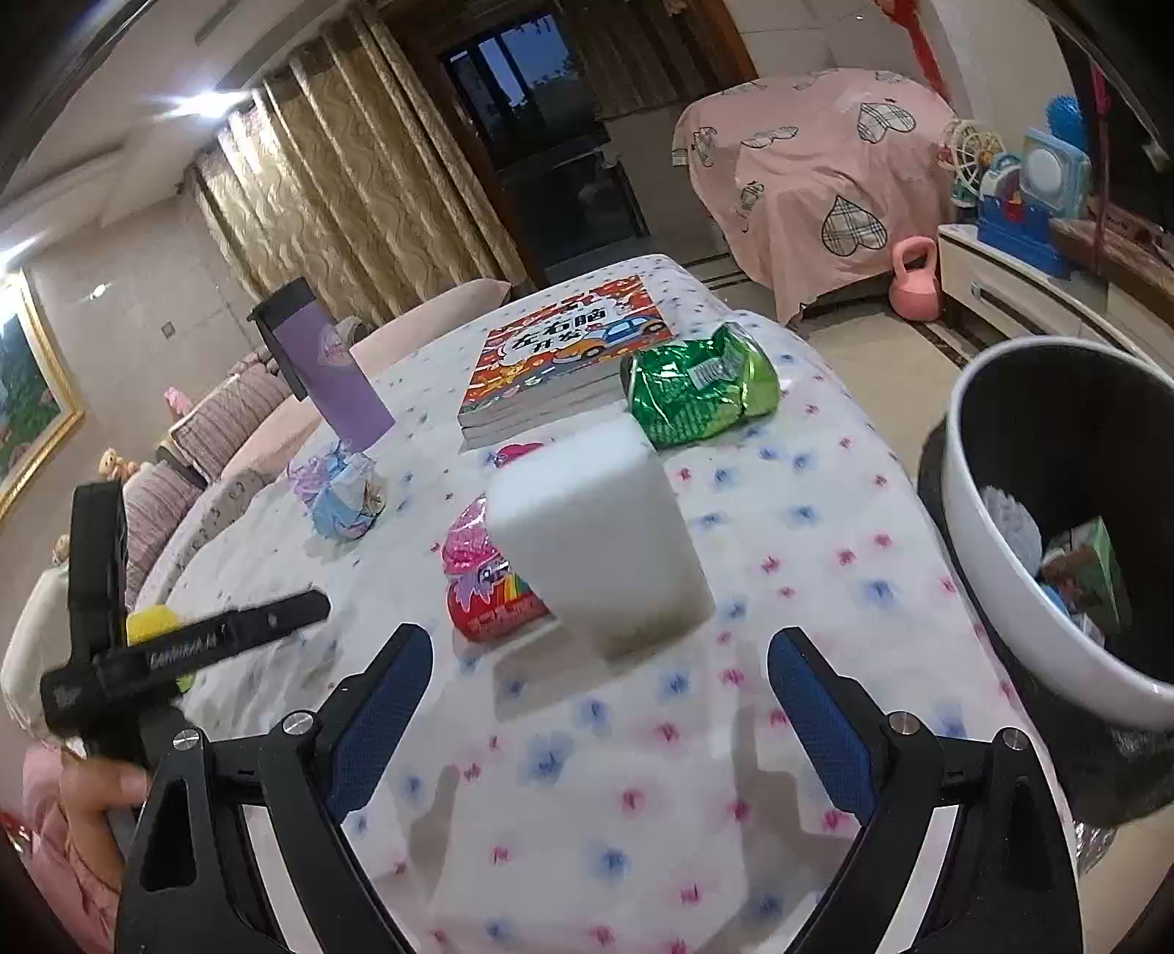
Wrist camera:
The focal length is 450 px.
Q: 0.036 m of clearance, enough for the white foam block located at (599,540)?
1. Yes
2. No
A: 2. No
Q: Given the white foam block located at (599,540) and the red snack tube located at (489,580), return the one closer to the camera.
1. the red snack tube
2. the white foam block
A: 2. the white foam block
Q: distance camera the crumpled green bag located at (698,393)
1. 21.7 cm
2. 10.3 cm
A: 1. 21.7 cm
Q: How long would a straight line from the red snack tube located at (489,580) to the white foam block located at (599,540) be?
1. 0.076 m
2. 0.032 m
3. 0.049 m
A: 1. 0.076 m
